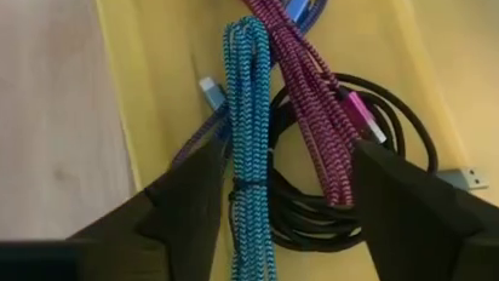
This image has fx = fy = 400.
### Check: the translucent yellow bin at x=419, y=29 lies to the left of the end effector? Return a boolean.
False

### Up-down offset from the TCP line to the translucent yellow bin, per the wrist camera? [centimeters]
Up 0.9 cm

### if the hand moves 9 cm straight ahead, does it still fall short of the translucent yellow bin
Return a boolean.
True

